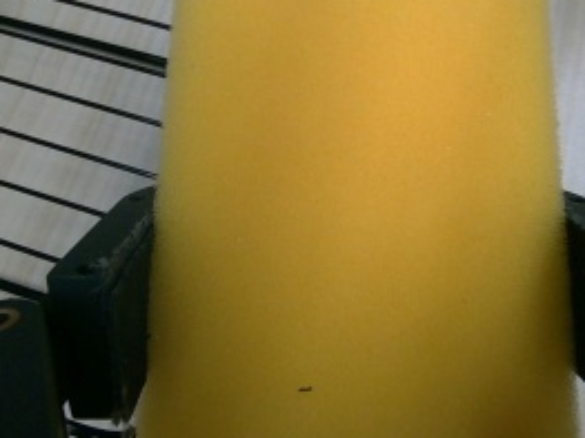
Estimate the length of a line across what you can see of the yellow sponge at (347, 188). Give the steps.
Real size ≈ 6.8 cm
Opposite edges: (159, 188), (559, 188)
Size in the image = 559 - 159 = 400 px
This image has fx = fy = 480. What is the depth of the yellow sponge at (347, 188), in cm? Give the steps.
Distance from the camera = focal length * real size / size in the image = 480 * 6.8 / 400 = 8.2 cm
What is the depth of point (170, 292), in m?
0.078
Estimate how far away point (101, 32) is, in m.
0.210
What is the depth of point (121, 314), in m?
0.069
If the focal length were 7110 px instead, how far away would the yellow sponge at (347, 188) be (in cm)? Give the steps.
Distance from the camera = focal length * real size / size in the image = 7110 * 6.8 / 400 = 120.9 cm
